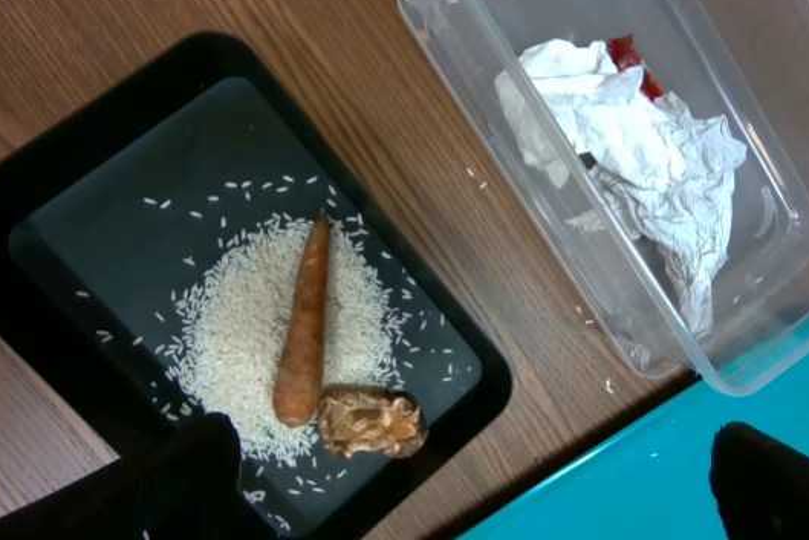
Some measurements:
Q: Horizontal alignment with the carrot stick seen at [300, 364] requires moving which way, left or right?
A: left
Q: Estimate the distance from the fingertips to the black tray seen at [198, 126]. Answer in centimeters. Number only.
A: 28.5
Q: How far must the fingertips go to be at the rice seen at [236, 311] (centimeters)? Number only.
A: 25.0
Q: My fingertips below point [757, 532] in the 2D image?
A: no
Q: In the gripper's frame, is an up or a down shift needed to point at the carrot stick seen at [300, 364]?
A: down
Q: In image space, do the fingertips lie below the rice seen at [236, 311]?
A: yes
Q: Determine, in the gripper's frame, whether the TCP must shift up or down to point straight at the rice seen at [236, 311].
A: down
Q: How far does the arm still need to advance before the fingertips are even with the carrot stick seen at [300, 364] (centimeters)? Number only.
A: 15.6
